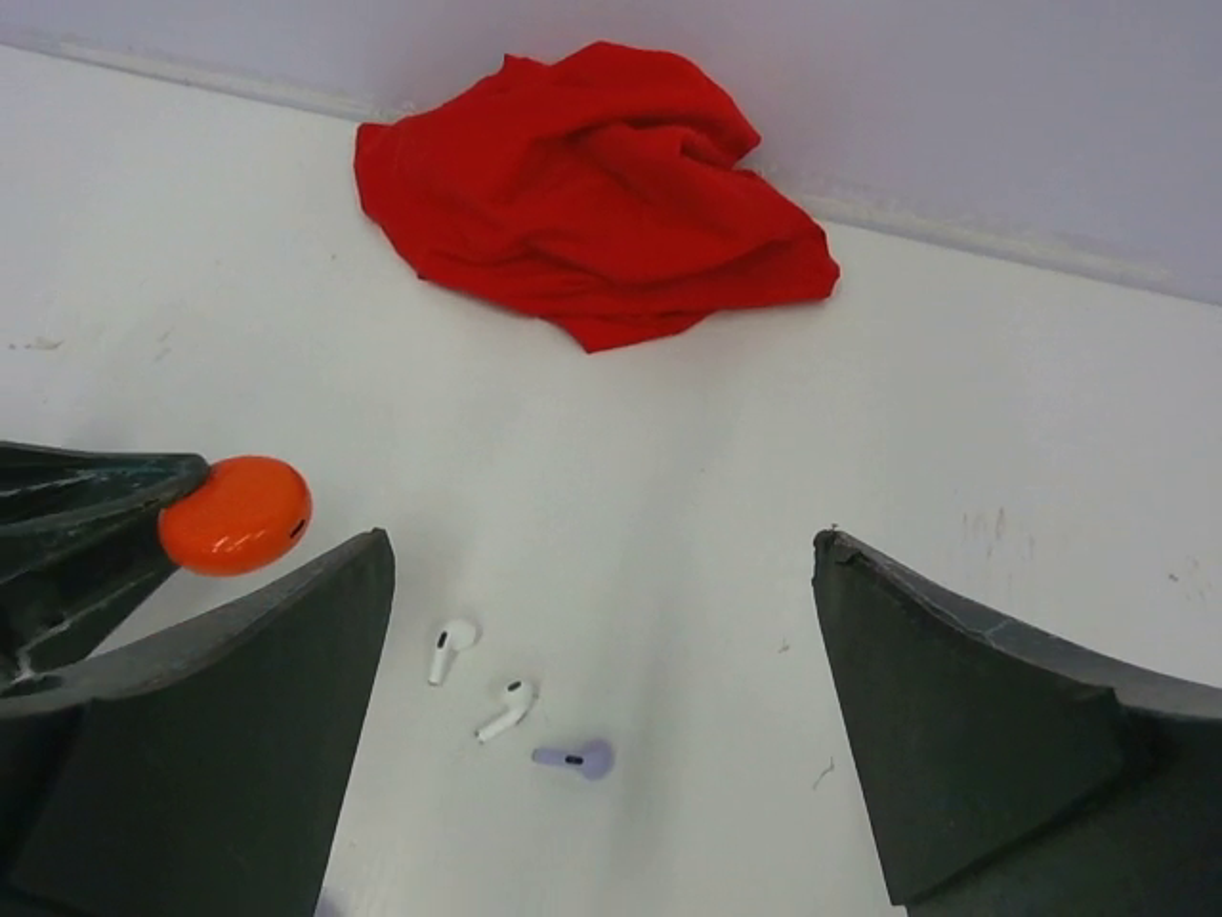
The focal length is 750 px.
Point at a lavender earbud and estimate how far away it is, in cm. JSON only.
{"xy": [592, 759], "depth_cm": 31.9}
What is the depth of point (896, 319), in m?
0.500
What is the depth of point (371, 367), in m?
0.438
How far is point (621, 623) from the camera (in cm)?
36.2
